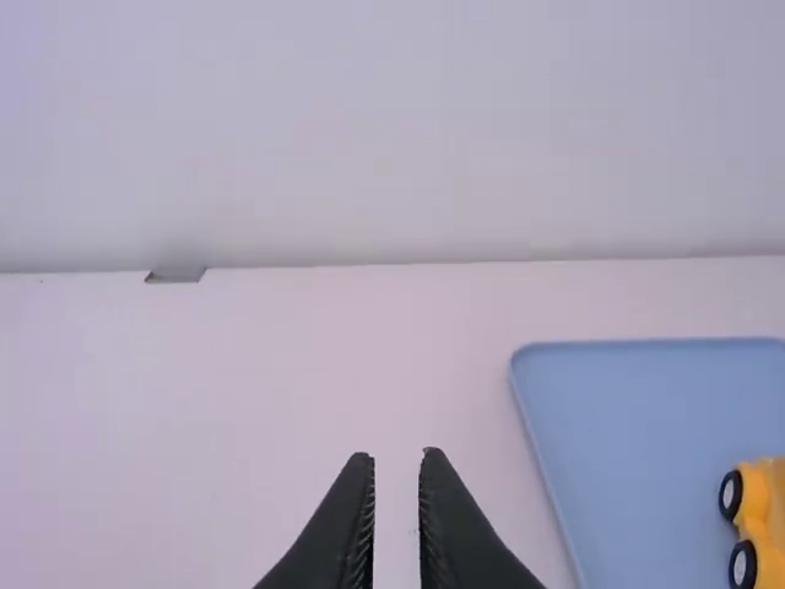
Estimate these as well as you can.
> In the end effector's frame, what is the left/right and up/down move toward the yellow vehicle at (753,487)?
Right 0.196 metres / down 0.134 metres
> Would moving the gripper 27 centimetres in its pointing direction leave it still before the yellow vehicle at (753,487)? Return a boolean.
False
